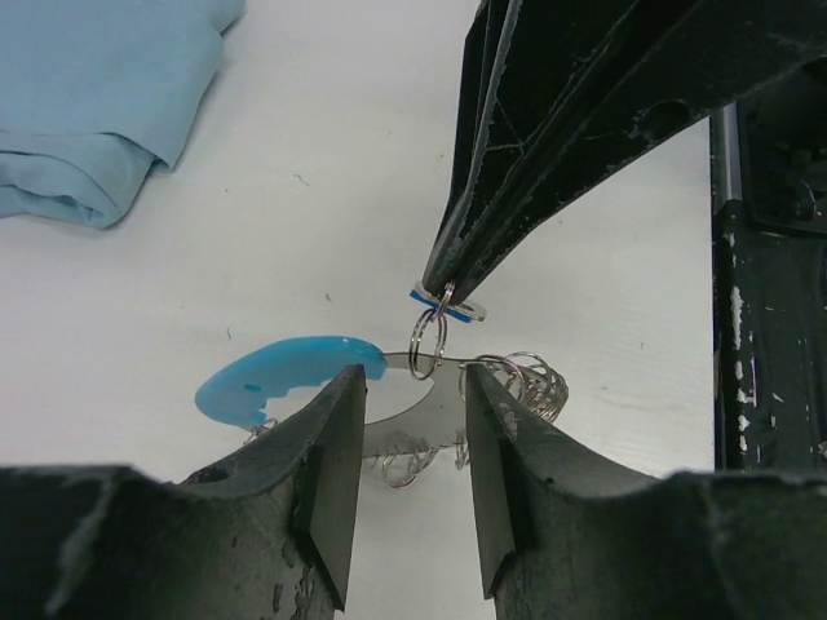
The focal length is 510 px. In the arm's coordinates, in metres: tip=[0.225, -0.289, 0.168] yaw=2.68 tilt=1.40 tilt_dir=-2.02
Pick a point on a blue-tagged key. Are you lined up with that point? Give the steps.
Blue-tagged key: at (234, 397)
Going straight down, the gripper lands at: (436, 479)
Error right in the picture ≈ -0.070 m
Error up in the picture ≈ 0.009 m
Picture right, in the arm's axes = (cos(yaw), sin(yaw)) = (cos(2.68), sin(2.68)) = (-0.895, 0.445)
Picture up, in the arm's axes = (-sin(yaw), cos(yaw)) = (-0.445, -0.895)
Move = error right * picture right + error up * picture up = -0.070 * (-0.895, 0.445) + 0.009 * (-0.445, -0.895) = (0.059, -0.039) m
Goal = tip + move = (0.225, -0.289) + (0.059, -0.039) = (0.284, -0.328) m
Length of the move = sqrt(0.059^2 + (-0.039)^2) = 0.071 m
Lined up (within 0.02 m)? 0.071 >= 0.02, so no
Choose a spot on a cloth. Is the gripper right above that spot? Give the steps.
Cloth: at (105, 78)
Going straight down, the gripper lands at: (436, 479)
Error right in the picture ≈ -0.253 m
Error up in the picture ≈ 0.299 m
Picture right, in the arm's axes = (cos(yaw), sin(yaw)) = (cos(2.68), sin(2.68)) = (-0.895, 0.445)
Picture up, in the arm's axes = (-sin(yaw), cos(yaw)) = (-0.445, -0.895)
Move = error right * picture right + error up * picture up = -0.253 * (-0.895, 0.445) + 0.299 * (-0.445, -0.895) = (0.093, -0.380) m
Goal = tip + move = (0.225, -0.289) + (0.093, -0.380) = (0.318, -0.669) m
Length of the move = sqrt(0.093^2 + (-0.380)^2) = 0.391 m
Lined up (within 0.02 m)? 0.391 >= 0.02, so no
